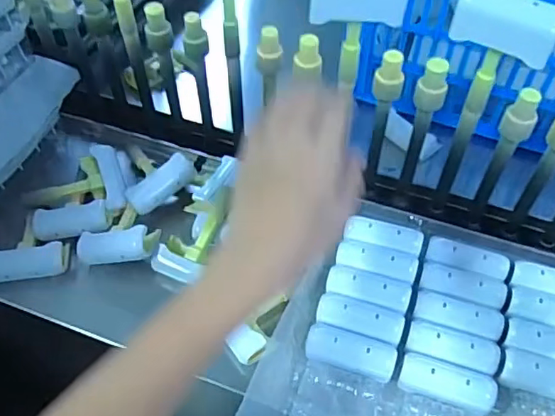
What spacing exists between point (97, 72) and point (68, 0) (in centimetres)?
9.3

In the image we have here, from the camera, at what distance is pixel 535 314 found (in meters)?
0.491

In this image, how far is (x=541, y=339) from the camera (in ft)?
1.542

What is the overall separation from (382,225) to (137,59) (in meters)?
0.310

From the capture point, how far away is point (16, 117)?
1.897 ft

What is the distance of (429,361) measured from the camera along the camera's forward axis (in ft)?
1.513

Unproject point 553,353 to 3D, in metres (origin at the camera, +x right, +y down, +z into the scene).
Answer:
(0.232, 0.123, 0.462)

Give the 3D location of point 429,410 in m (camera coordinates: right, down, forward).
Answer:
(0.122, 0.163, 0.442)

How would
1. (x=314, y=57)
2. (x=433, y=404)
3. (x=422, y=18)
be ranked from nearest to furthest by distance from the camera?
(x=433, y=404) < (x=314, y=57) < (x=422, y=18)

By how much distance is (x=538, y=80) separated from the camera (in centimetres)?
60.8

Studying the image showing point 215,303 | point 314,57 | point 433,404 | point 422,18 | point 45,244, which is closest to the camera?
point 215,303

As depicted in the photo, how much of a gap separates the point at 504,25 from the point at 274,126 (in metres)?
0.193

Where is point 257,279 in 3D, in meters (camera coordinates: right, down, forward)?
(-0.013, 0.048, 0.367)

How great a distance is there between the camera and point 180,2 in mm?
968

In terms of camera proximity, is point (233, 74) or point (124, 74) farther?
point (124, 74)

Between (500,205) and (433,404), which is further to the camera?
(500,205)

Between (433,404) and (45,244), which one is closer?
(433,404)

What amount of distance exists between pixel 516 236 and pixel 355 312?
214mm

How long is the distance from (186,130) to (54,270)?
21.0cm

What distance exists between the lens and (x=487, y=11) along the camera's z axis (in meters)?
0.414

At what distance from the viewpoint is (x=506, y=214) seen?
563 millimetres

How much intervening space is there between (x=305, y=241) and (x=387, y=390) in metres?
0.190

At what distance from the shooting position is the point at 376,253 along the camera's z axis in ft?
1.708
